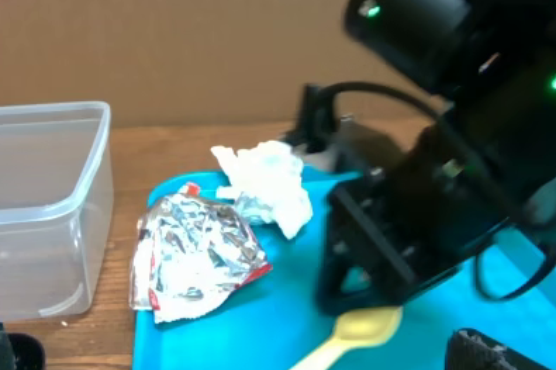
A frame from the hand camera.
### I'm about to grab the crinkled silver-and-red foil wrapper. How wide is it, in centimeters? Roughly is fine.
9

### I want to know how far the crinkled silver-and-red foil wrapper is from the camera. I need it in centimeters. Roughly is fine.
32

